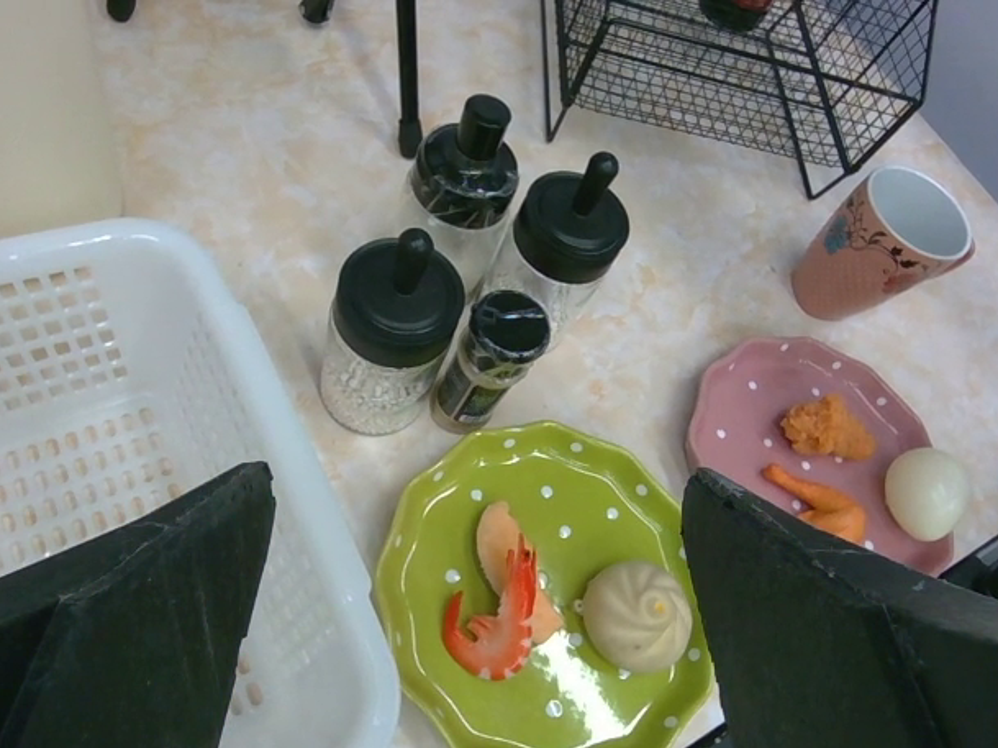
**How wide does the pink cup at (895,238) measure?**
7.8 centimetres

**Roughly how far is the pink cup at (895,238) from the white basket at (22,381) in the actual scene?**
52.2 centimetres

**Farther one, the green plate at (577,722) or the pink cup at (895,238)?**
the pink cup

